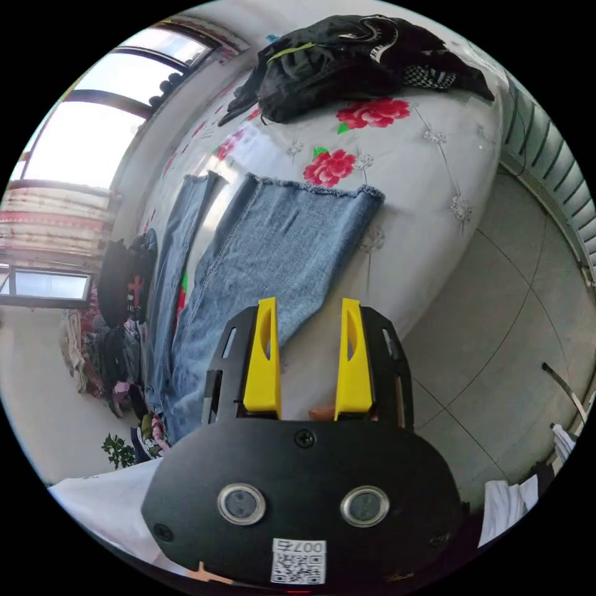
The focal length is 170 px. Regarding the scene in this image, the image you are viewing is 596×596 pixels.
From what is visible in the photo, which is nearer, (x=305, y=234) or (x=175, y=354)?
(x=305, y=234)

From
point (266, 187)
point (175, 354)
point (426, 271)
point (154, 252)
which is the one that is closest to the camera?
point (426, 271)

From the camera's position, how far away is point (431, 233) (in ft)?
0.617

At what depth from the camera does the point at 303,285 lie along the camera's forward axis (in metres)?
0.284

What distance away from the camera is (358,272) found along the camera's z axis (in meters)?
0.242

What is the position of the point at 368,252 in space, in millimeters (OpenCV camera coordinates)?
(107, -76, 235)

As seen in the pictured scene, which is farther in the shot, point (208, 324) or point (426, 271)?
point (208, 324)

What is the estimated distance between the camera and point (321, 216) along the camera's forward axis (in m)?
0.276

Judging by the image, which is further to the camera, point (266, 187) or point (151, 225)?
point (151, 225)

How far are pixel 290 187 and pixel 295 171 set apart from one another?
48mm

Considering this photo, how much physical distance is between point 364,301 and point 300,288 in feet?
0.343

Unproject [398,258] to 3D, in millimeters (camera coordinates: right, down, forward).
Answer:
(144, -64, 213)

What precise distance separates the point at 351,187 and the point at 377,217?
3.04 inches

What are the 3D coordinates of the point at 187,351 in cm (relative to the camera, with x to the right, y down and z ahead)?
(-34.4, 14.7, 48.6)

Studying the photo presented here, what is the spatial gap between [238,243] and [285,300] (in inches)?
7.42

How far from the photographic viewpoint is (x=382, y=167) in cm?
22.1

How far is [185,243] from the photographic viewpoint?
535 millimetres

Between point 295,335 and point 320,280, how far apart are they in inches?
3.90

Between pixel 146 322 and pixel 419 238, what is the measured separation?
1.345 metres

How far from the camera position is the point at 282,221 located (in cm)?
31.6

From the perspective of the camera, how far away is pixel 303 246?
0.954ft

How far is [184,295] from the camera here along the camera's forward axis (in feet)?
1.707

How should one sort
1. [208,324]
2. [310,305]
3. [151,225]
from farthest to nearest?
1. [151,225]
2. [208,324]
3. [310,305]
